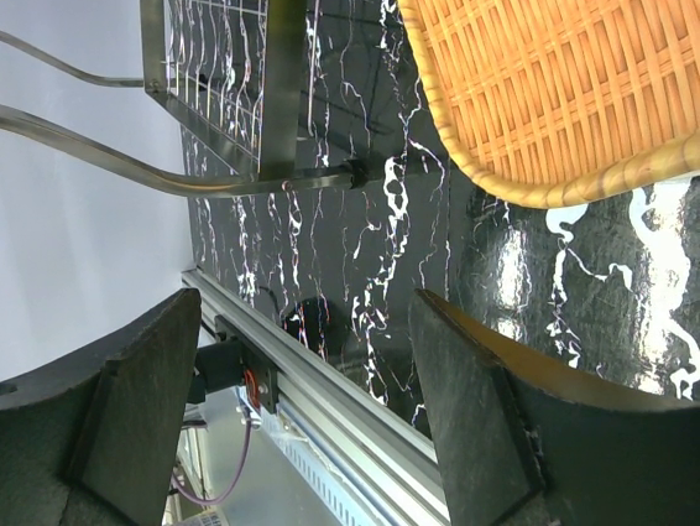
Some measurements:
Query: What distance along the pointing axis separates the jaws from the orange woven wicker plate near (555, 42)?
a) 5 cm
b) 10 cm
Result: b) 10 cm
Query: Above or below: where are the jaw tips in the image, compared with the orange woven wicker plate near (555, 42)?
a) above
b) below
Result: b) below
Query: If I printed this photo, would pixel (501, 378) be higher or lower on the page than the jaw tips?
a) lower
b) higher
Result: a) lower
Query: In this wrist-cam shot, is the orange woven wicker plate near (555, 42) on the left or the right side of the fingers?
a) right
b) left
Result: a) right
